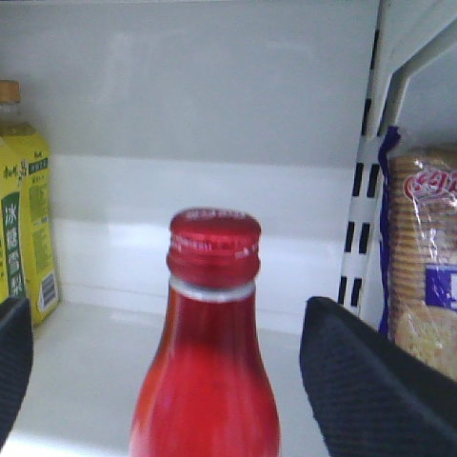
**how far left-right is the yellow label at <31, 148> relative to the hand**
4.6 inches to the left, more or less.

**What is the forward (approach-axis) distance from the jaw tips to the yellow label at <31, 148>?**
It's 11.9 inches.

